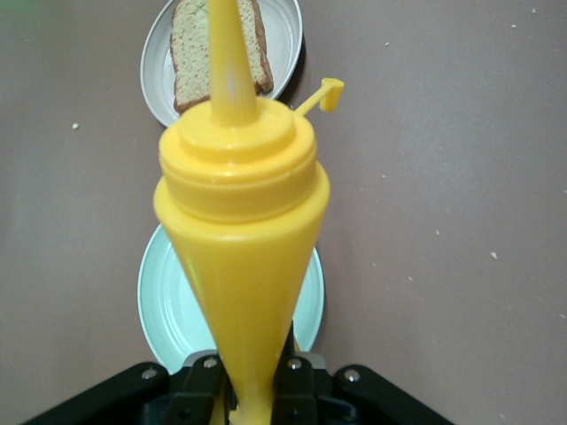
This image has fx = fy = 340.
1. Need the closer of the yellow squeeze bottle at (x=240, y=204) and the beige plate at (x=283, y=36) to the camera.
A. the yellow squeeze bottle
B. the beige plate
A
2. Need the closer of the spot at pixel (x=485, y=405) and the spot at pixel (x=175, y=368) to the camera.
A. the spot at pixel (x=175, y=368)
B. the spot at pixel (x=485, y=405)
B
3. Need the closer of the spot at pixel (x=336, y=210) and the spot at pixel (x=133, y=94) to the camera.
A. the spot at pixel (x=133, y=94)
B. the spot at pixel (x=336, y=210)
B
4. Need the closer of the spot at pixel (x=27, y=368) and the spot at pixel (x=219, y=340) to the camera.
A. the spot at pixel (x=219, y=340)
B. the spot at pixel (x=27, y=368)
A
